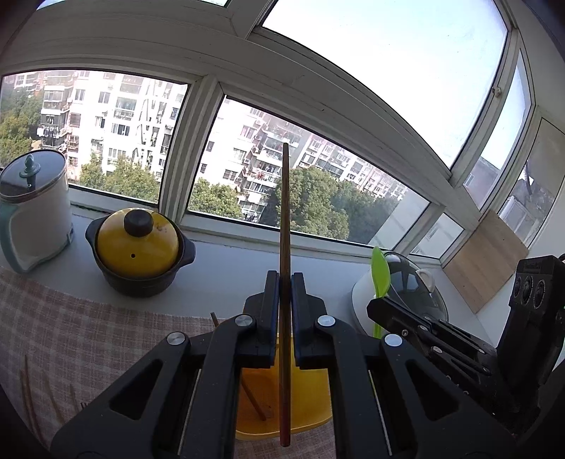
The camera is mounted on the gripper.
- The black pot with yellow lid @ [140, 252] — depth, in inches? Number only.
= 10.4
